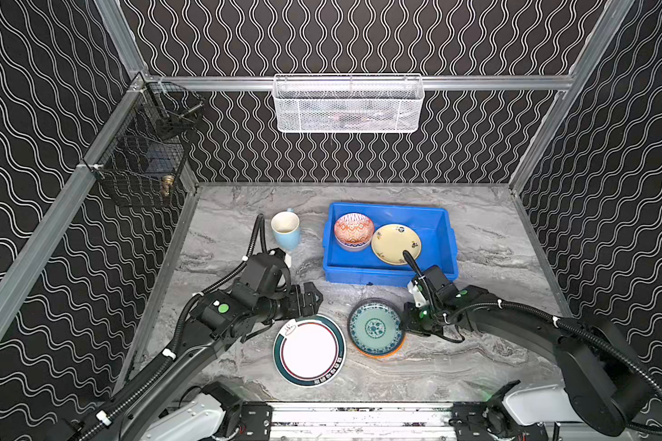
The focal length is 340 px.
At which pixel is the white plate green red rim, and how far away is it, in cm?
(309, 349), 85.0 cm
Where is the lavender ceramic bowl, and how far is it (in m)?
(348, 247), 0.978 m
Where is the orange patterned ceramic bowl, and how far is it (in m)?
(351, 229), 1.046 m
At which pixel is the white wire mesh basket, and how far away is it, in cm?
(345, 97), 60.5 cm
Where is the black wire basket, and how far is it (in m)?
(148, 154), 0.925 m
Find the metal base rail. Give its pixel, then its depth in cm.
(280, 424), 76.9 cm
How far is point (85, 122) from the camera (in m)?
0.740
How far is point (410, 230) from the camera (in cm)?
106.7
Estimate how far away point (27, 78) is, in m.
0.597
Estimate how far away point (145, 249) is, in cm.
97.7
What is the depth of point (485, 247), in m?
1.063
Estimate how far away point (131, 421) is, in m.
0.415
